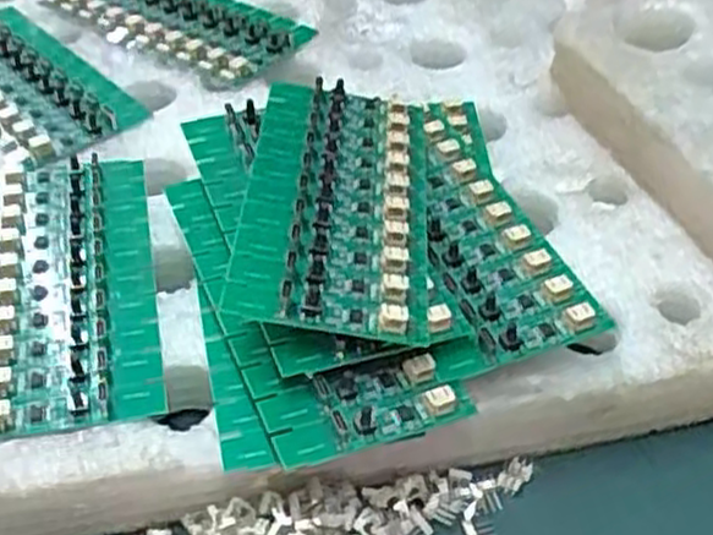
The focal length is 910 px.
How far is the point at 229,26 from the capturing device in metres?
0.465

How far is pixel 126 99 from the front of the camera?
1.362 ft

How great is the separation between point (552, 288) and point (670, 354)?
0.149 feet

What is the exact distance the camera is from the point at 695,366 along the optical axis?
0.986 ft

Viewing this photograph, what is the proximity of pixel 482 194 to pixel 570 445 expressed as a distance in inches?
3.82

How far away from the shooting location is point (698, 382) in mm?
303

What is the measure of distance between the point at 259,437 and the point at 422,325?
0.061 metres

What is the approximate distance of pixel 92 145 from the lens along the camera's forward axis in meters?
0.393

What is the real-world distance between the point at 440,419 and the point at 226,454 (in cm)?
6.7

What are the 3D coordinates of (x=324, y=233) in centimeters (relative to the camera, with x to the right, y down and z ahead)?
(-1.0, -1.1, 30.1)

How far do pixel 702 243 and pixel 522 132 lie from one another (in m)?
0.096

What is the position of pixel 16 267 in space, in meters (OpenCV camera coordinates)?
(-0.124, 0.000, 0.330)

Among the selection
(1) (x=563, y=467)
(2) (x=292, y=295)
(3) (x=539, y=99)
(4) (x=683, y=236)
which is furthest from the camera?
(3) (x=539, y=99)

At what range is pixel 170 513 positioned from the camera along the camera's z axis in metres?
0.289

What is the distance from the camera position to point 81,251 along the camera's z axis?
1.103 feet

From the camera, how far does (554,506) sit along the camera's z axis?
299 mm

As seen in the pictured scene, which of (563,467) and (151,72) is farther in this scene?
(151,72)

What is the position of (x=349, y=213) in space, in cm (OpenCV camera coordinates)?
(-0.3, -1.8, 31.6)

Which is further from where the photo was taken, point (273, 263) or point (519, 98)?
point (519, 98)

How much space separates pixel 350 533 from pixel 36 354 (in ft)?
0.394

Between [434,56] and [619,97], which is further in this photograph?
[434,56]

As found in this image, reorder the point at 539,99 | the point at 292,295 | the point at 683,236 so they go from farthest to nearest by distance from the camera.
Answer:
the point at 539,99
the point at 683,236
the point at 292,295

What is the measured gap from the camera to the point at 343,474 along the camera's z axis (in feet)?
0.970
